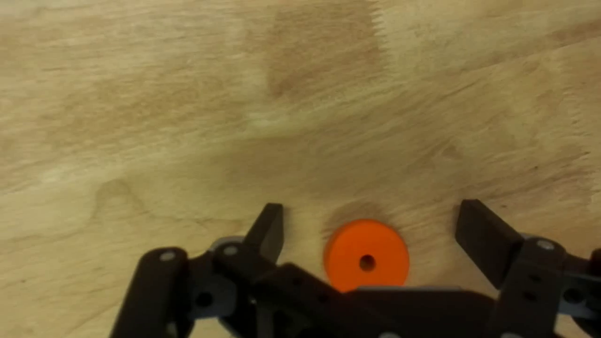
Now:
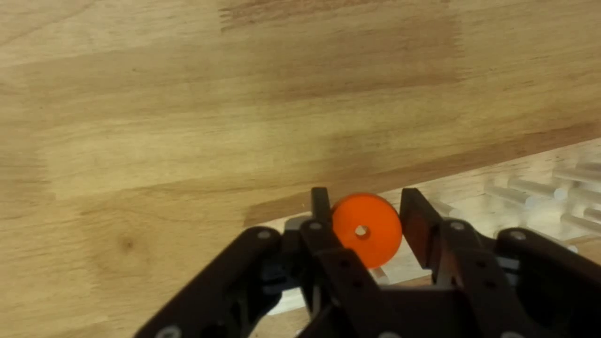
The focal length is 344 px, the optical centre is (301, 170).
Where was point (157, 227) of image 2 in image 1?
out of view
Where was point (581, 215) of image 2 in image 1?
out of view
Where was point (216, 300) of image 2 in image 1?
on the gripper
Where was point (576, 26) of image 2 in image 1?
out of view
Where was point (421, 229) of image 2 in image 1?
on the gripper
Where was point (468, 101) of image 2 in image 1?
out of view
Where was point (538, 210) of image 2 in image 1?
out of view
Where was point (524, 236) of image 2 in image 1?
on the gripper
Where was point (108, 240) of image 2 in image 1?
out of view
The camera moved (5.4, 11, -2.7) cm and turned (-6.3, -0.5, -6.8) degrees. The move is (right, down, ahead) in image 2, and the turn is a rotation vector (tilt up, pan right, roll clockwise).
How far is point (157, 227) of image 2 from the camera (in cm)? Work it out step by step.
Same point in image 1: out of view, so can't triangulate
Depth ≈ 20.4 cm
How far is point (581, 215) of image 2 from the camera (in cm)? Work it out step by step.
Same point in image 1: out of view, so can't triangulate
Depth ≈ 20.9 cm
